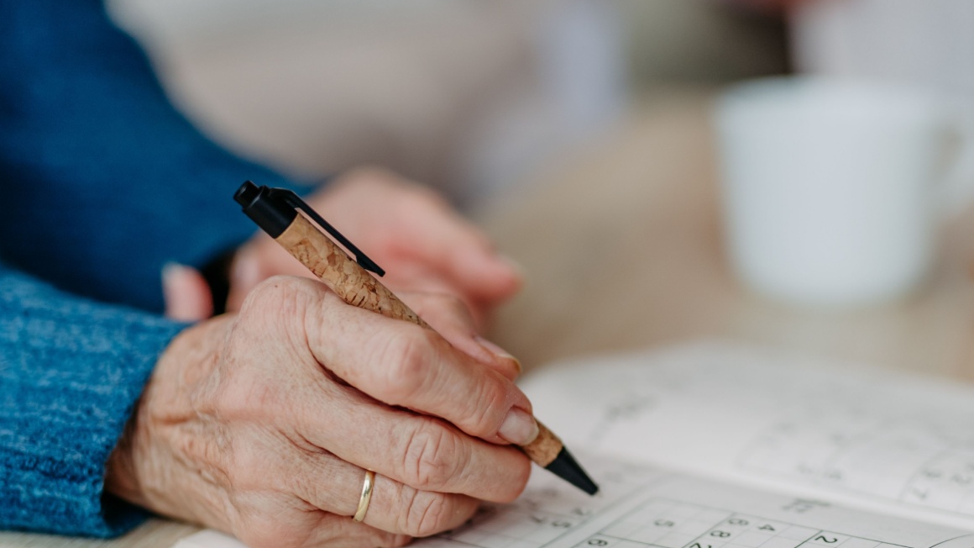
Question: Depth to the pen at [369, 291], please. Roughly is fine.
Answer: About 15 inches

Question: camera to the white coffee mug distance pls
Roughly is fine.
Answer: About 24 inches

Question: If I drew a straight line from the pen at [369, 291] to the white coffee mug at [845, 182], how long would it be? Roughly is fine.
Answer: About 11 inches

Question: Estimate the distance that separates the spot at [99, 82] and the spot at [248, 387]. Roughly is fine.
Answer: About 10 inches

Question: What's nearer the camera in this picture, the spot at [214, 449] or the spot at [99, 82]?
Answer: The spot at [214, 449]

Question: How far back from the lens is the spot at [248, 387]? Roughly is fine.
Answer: About 16 inches

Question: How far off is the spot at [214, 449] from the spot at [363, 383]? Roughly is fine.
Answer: About 2 inches

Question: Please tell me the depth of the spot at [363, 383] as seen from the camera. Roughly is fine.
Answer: About 15 inches

